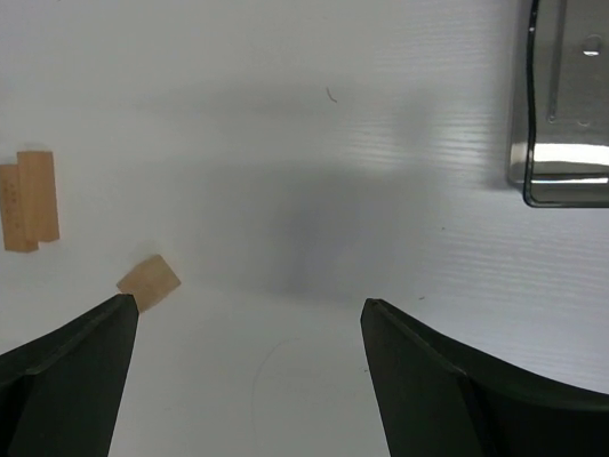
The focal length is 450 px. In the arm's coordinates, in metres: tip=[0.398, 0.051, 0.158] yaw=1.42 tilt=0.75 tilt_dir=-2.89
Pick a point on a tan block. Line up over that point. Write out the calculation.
Tan block: pixel (152, 280)
Going straight down, the gripper lands at: (332, 233)
Gap right in the image ≈ -0.126 m
Gap up in the image ≈ -0.035 m
Image right, in the arm's axes = (cos(yaw), sin(yaw)) = (cos(1.42), sin(1.42)) = (0.150, 0.989)
Image up, in the arm's axes = (-sin(yaw), cos(yaw)) = (-0.989, 0.150)
Move = gap right × image right + gap up × image up = -0.126 × (0.150, 0.989) + (-0.035) × (-0.989, 0.150) = (0.016, -0.130) m
New position = tip + move = (0.398, 0.051) + (0.016, -0.130) = (0.414, -0.079) m
Length of the move = √(0.016² + (-0.130)²) = 0.131 m
Lined up before moving (within 0.02 m)? 0.131 ≥ 0.02, so no
